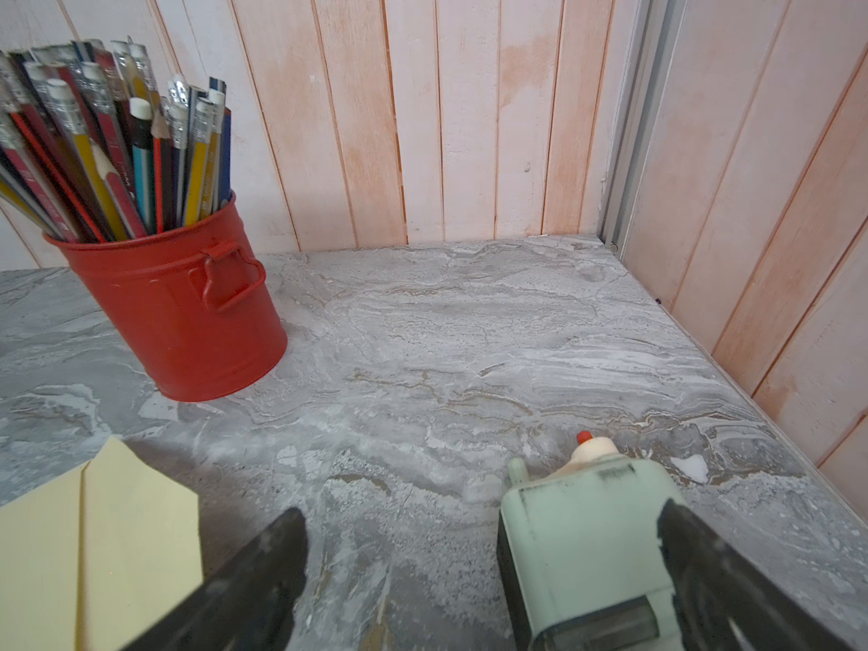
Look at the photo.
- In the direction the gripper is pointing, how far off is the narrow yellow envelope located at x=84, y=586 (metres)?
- 0.040 metres
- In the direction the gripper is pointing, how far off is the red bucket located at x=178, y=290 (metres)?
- 0.139 metres
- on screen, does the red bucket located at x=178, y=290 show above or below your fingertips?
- above
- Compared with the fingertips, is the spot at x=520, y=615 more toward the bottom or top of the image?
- bottom
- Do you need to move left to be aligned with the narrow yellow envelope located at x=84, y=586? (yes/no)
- yes
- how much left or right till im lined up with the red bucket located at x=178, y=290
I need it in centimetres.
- left 18.8 centimetres
